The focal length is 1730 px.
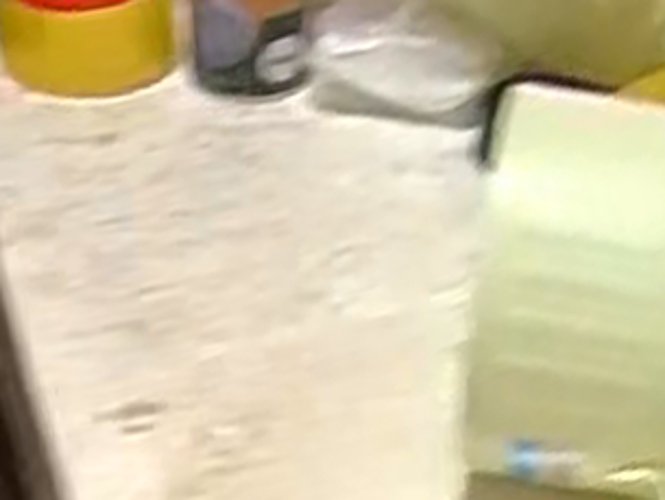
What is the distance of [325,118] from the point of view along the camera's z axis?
33.68 inches

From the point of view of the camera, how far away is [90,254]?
2.461 feet

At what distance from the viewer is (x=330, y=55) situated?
0.846 m

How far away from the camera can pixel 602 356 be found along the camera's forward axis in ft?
1.810

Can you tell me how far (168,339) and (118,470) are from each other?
88 millimetres

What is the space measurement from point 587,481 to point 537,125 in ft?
0.399

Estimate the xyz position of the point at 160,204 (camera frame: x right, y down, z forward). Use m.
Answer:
(-0.078, -0.021, 0.775)

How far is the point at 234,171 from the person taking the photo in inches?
31.51

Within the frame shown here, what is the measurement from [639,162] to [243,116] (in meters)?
0.327

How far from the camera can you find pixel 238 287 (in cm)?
71.8

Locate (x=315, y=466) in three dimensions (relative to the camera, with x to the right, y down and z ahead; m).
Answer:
(-0.007, 0.078, 0.632)

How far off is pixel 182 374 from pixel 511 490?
147 millimetres

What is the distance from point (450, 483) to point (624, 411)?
0.244 ft

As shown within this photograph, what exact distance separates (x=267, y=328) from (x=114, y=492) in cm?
11.2

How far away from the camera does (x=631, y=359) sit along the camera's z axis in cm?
55.2

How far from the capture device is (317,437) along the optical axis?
25.34 inches

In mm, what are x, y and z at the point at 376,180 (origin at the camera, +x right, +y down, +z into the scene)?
(20, -33, 814)

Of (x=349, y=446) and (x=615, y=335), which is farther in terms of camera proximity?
(x=349, y=446)

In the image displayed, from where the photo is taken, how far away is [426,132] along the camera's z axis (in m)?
0.829
